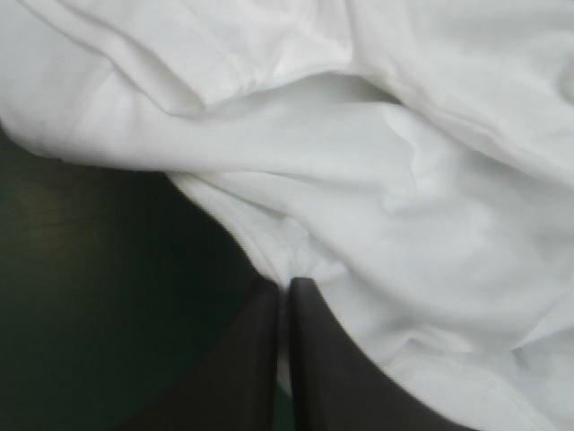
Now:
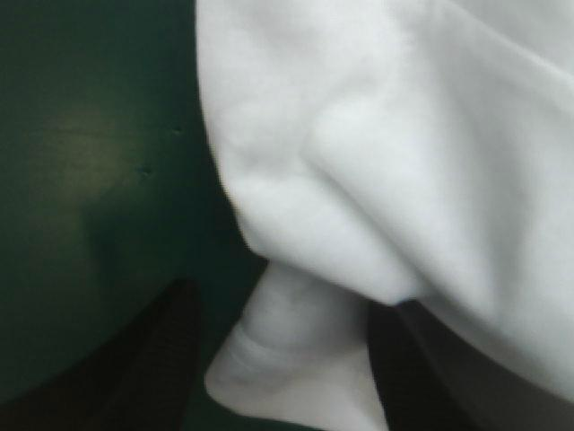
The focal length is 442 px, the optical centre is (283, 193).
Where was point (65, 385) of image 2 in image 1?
on the gripper
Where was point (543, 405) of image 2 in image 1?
on the gripper
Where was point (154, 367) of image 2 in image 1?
on the gripper
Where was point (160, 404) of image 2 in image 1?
on the gripper
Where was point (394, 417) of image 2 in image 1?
on the gripper
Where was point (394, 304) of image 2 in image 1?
on the gripper
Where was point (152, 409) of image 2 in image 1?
on the gripper
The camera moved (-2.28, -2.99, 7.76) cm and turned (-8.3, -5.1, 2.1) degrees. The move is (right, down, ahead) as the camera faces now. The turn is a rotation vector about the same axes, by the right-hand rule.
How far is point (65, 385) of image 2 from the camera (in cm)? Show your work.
Match in image 1: it moves with the camera, so can't triangulate
Depth by eye ~ 7.0 cm
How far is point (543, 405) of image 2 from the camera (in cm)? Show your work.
Match in image 1: it moves with the camera, so can't triangulate
Depth by eye ~ 6.4 cm
